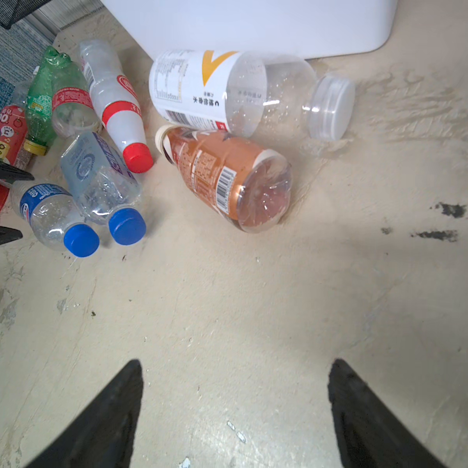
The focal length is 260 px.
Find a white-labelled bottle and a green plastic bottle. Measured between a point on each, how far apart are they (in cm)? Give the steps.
White-labelled bottle: pixel (111, 90), depth ≈ 32.1 cm
Green plastic bottle: pixel (41, 135), depth ≈ 44.4 cm
Gap across the image ≈ 17.7 cm
Depth gap = 44.4 − 32.1 = 12.3 cm
Distance = √(gap across the image² + depth gap²) = √(17.7² + 12.3²) = 21.6 cm
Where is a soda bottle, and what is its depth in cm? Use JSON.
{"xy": [103, 186], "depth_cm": 26.7}
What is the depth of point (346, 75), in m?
0.231
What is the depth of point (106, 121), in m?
0.317
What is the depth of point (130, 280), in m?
0.279
